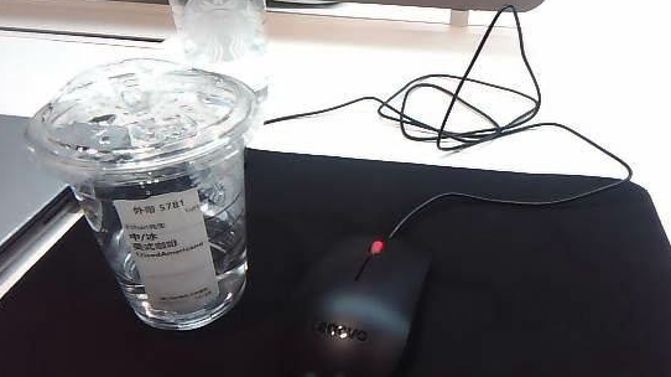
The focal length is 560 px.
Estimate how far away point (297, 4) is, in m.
0.755
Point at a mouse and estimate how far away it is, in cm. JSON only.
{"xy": [357, 297], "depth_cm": 25.9}
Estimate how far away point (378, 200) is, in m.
0.374
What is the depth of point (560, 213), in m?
0.362
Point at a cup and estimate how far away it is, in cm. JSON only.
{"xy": [145, 138], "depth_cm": 22.6}
